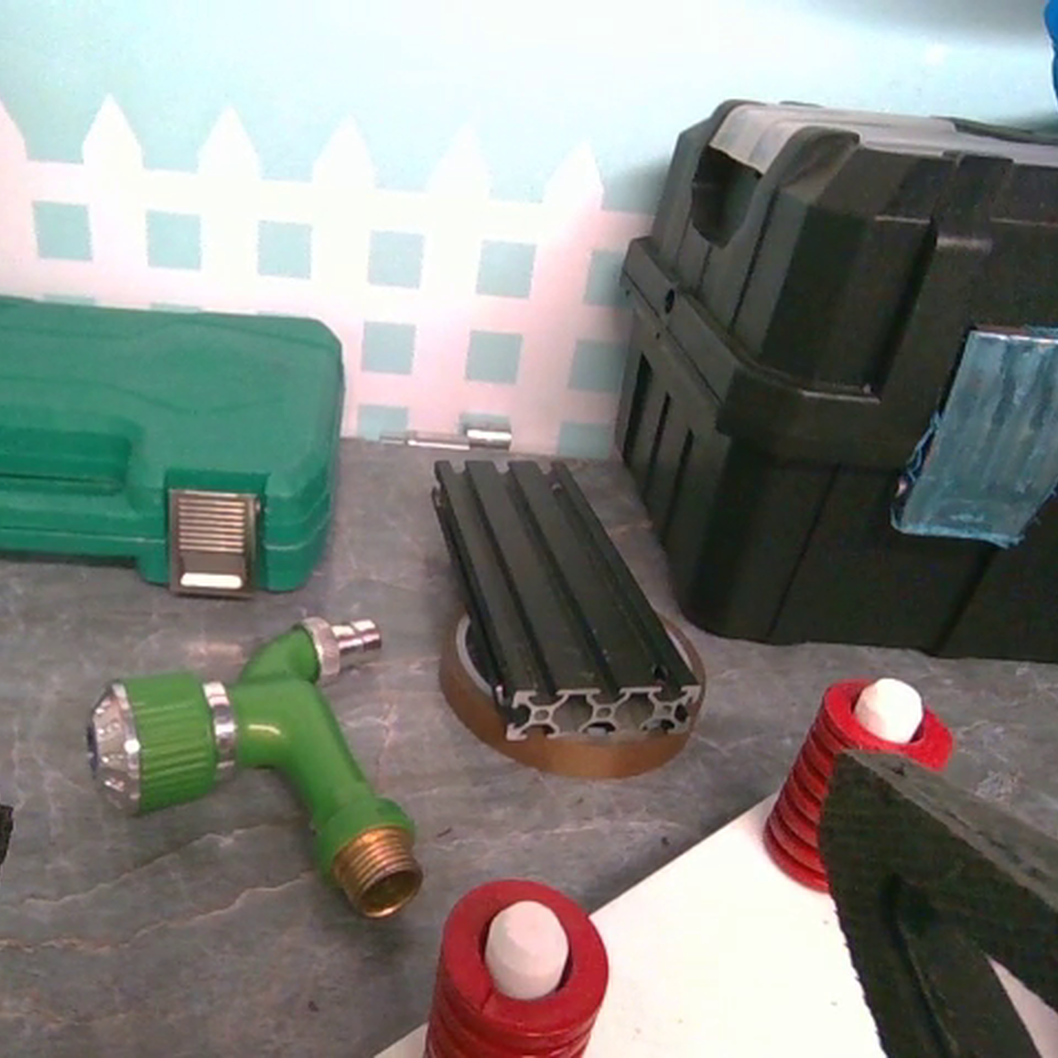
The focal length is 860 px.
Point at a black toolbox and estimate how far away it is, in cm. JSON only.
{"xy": [821, 270], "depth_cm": 27.9}
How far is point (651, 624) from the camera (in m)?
0.294
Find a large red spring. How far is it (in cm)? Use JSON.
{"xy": [477, 1023], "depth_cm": 14.3}
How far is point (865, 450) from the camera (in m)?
0.287
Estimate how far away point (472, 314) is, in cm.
48.2
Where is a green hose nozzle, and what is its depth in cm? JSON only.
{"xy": [168, 737], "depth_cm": 23.8}
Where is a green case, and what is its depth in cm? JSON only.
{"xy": [164, 441], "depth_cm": 34.9}
